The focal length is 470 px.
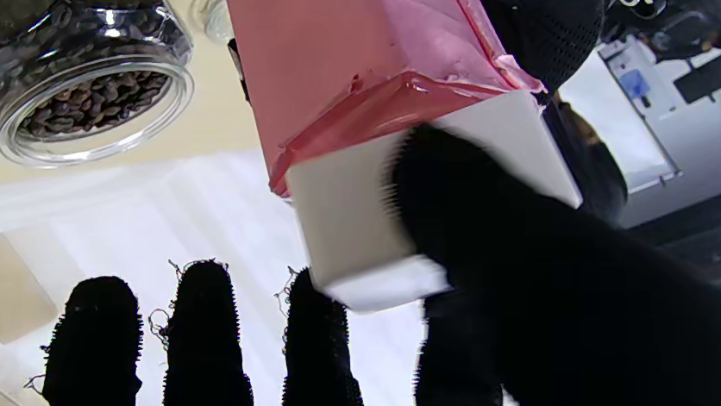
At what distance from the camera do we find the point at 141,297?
563 mm

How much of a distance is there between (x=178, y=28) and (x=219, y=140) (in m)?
0.58

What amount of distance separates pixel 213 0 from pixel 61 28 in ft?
0.84

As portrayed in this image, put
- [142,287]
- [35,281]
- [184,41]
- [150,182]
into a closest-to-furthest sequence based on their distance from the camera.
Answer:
[184,41] → [35,281] → [142,287] → [150,182]

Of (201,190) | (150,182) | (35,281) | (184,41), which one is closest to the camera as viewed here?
(184,41)

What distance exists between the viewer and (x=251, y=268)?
743 millimetres

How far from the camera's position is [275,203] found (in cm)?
89.9

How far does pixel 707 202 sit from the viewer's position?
161.23 inches

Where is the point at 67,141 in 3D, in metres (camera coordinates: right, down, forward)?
(-0.157, -0.033, 0.241)

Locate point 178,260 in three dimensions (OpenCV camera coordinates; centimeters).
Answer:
(-25.5, 8.1, 64.2)

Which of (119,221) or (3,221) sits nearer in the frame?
(3,221)

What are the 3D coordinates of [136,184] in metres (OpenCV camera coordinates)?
(-0.328, -0.028, 0.668)

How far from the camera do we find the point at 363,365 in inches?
32.91

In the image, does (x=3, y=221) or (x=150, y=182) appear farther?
(x=150, y=182)

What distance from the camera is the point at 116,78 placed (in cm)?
22.5

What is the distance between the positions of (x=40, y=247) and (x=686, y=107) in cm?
437.3

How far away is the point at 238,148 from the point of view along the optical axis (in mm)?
886

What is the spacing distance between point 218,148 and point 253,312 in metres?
0.31

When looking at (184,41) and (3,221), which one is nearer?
(184,41)

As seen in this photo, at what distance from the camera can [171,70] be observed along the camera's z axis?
223 millimetres

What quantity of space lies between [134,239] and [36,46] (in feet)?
1.55

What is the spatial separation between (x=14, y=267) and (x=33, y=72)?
1.278ft

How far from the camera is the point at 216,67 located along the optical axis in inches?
21.65
